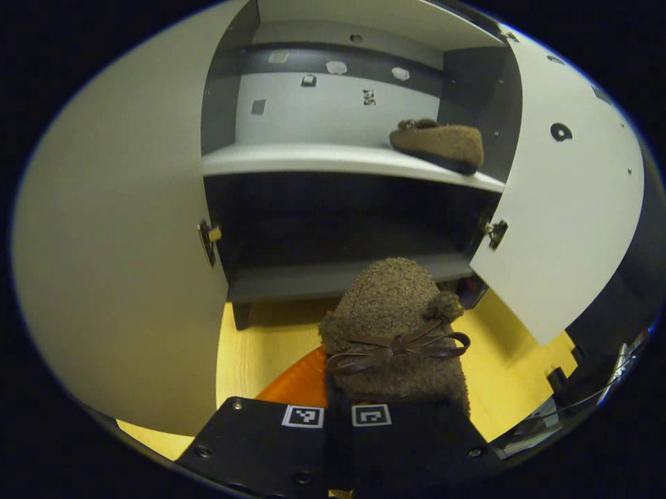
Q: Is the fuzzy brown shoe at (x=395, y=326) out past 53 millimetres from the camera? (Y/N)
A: Y
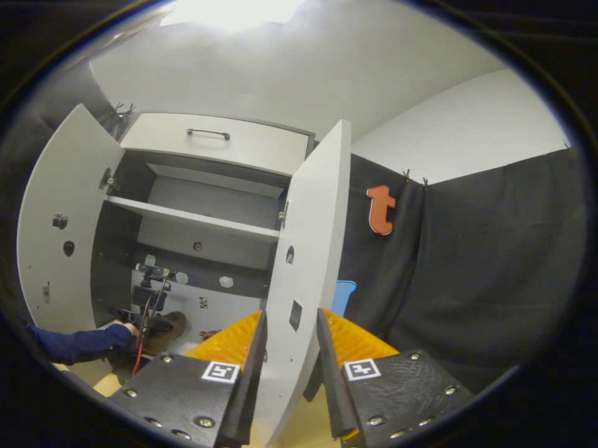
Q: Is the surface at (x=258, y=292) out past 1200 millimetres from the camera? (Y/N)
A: N
